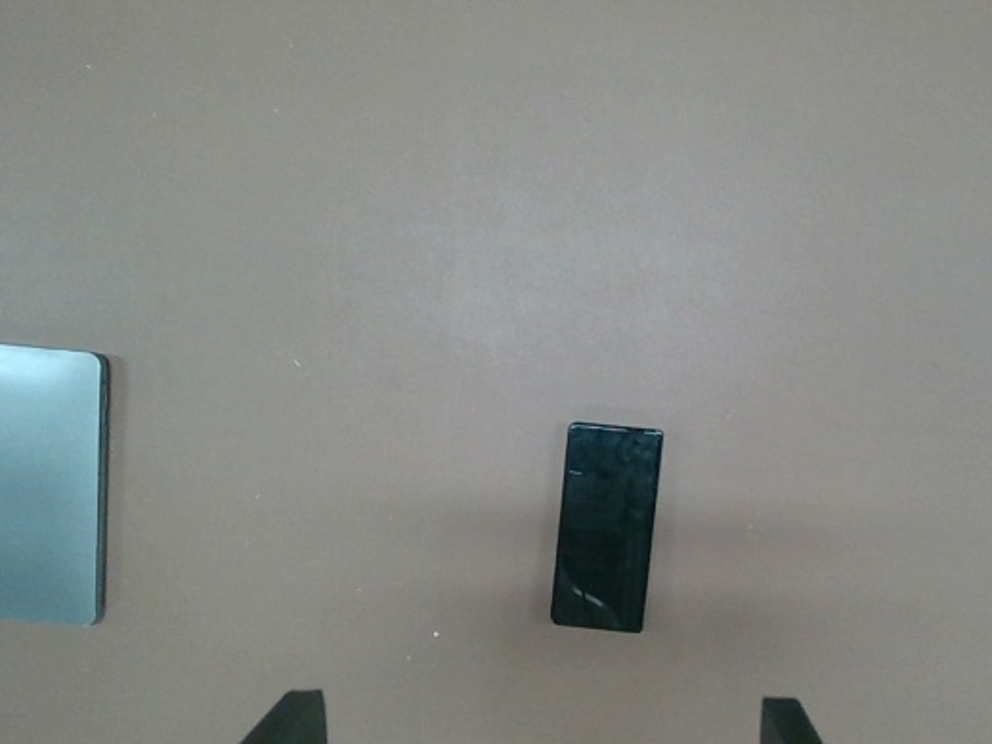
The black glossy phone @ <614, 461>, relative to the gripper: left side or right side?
Right.
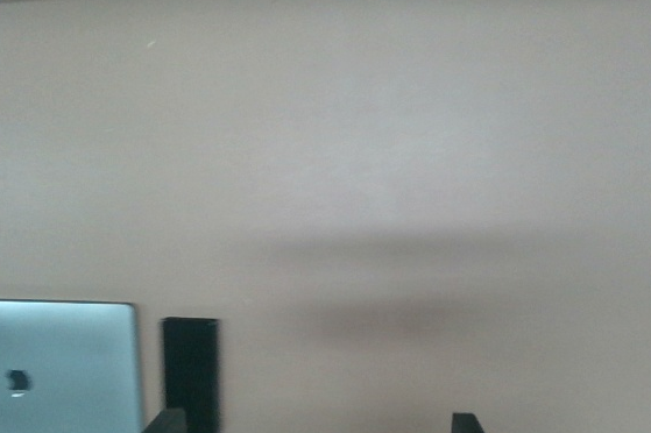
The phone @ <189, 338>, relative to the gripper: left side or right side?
Left.
